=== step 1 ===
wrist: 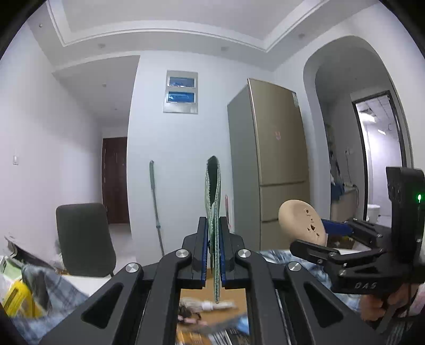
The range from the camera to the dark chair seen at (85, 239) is 0.71m.
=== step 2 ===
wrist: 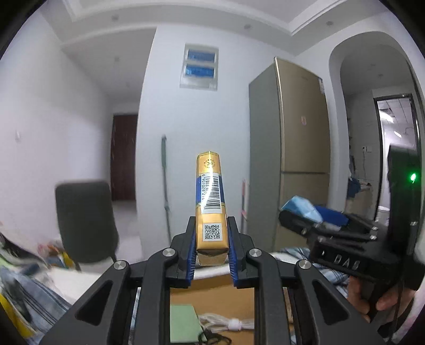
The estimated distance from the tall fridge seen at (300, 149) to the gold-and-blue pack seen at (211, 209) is 1.05m.
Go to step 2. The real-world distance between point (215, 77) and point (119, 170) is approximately 3.24m.
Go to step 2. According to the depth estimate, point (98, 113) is 2.51m from the camera.
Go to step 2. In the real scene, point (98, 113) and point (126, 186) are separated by 1.83m, point to point.
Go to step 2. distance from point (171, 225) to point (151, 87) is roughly 1.17m
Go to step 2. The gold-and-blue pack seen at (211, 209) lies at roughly 0.11m from the camera.
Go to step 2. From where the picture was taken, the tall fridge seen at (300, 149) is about 0.96m away.
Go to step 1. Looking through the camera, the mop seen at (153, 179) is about 1.31m away.
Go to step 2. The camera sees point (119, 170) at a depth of 3.48m.
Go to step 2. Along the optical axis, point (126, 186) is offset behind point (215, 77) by 2.28m.
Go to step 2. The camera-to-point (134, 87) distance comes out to 2.58m.
